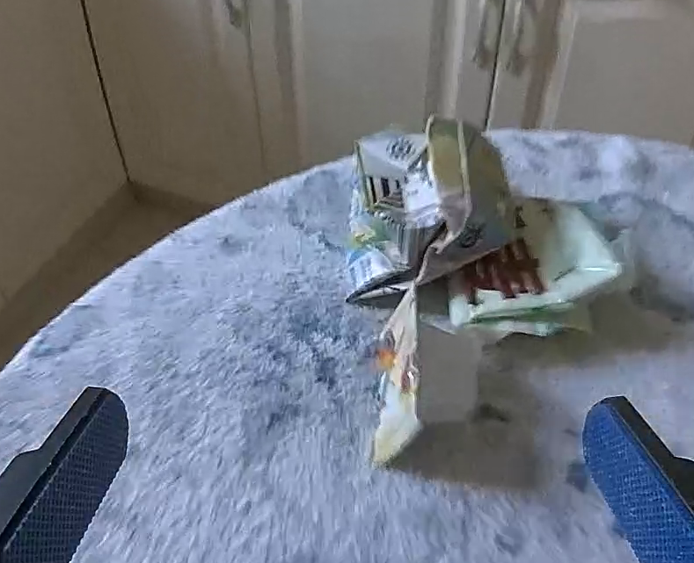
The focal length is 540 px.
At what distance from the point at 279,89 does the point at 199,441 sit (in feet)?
2.704

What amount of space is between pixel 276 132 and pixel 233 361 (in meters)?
0.837

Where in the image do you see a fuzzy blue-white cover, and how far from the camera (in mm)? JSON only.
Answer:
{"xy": [262, 548], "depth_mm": 146}

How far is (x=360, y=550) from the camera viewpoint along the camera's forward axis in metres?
0.146

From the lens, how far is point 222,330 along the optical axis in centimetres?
19.9

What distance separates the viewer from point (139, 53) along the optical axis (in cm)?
96.1

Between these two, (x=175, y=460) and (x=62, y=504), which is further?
(x=175, y=460)

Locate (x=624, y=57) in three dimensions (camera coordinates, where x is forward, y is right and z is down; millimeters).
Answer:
(630, 364, -289)

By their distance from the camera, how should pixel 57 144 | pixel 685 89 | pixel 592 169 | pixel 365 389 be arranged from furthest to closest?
pixel 57 144, pixel 685 89, pixel 592 169, pixel 365 389

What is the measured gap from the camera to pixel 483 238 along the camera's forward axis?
0.639ft

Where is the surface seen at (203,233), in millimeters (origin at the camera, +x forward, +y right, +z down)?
(235, -61, -20)

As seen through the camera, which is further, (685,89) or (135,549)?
(685,89)

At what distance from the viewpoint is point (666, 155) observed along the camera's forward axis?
277mm

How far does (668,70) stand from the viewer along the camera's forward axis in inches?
24.16

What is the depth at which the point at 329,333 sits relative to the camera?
0.653 feet

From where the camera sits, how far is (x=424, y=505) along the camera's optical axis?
0.509ft

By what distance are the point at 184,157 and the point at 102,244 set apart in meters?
0.285

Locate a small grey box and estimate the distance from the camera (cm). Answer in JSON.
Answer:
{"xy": [453, 374], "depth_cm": 16.5}

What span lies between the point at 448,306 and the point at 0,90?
979mm
